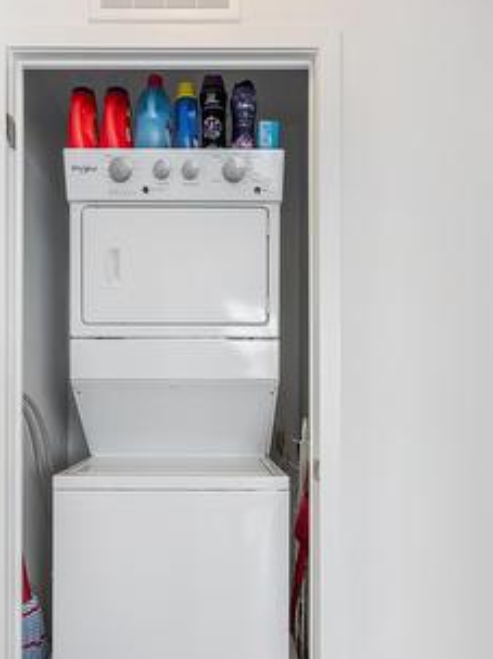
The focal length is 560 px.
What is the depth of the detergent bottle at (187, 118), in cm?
193.8
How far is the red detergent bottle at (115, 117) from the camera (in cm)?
192.9
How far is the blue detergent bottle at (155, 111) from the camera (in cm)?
191.8
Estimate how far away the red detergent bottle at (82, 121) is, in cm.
192.3
